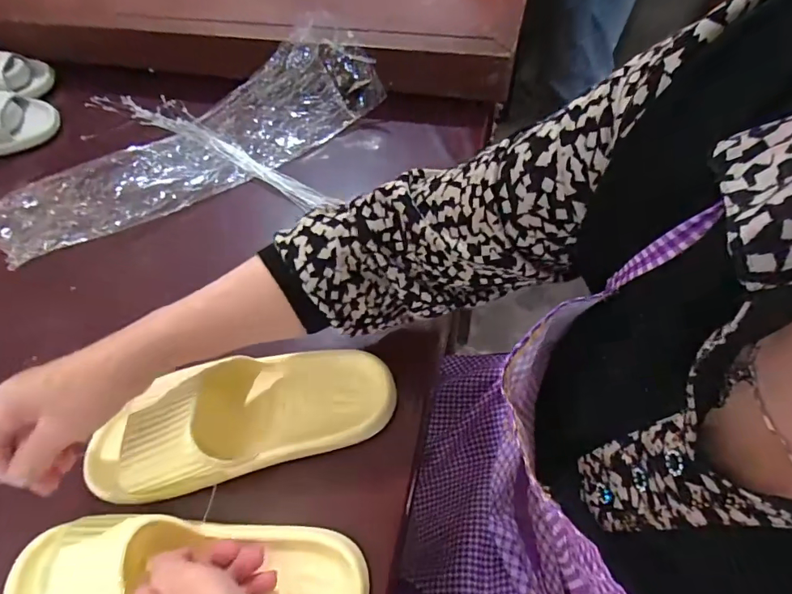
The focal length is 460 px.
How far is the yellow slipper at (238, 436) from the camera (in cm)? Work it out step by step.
Edge pixels: (83, 462), (390, 371)
True size across the line of sight ≈ 27.2 cm
Apparent size = √((390 − 83)² + (462 − 371)²) = 320 px
Depth = focal length × true size ÷ apparent size = 460 × 27.2 ÷ 320 = 39.1 cm
